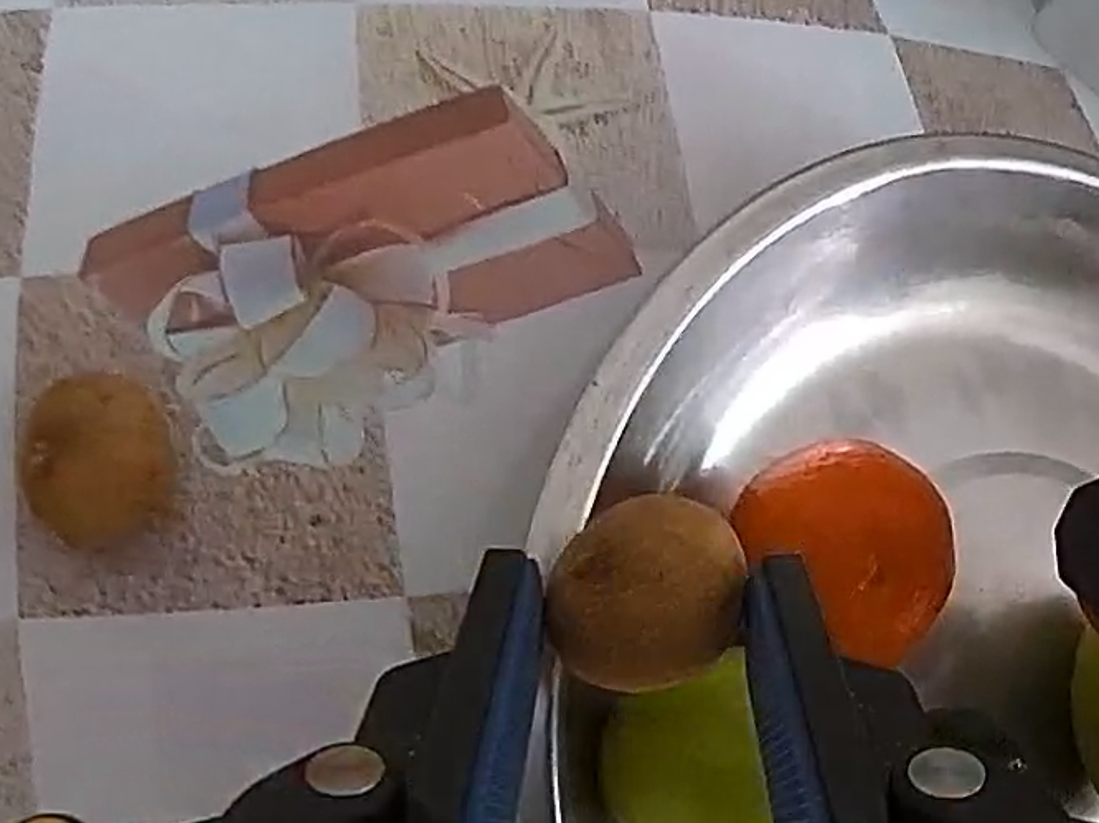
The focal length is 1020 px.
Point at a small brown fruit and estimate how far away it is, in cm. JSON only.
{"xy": [646, 591], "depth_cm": 11.6}
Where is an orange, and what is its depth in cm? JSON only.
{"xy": [857, 508], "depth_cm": 15.5}
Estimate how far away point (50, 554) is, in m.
0.143
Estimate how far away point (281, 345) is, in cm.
17.0
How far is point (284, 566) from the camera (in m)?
0.155
